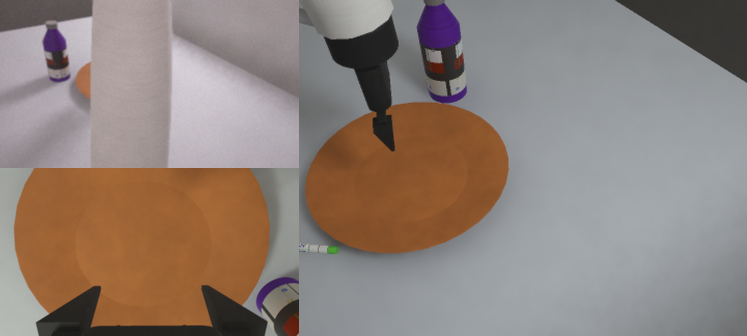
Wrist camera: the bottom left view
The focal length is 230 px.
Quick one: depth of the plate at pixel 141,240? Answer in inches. 10.2
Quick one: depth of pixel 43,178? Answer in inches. 8.4
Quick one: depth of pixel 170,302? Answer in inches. 11.5
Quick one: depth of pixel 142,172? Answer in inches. 9.0
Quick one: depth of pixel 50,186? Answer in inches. 8.7
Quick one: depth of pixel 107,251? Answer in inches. 10.3
